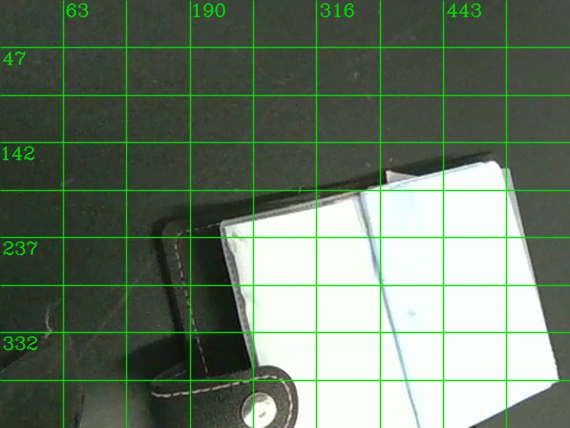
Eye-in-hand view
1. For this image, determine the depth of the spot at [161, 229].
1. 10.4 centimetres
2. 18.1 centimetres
2.
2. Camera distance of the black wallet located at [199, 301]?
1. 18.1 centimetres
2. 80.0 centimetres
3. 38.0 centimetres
1.
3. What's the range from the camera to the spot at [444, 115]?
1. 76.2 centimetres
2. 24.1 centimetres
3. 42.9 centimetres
2.
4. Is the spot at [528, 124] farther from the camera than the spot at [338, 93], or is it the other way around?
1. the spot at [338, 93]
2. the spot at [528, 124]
2.
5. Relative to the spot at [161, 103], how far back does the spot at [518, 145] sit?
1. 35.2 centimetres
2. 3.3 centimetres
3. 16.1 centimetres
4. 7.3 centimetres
4.
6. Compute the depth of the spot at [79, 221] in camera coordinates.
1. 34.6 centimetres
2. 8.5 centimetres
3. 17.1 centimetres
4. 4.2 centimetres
3.
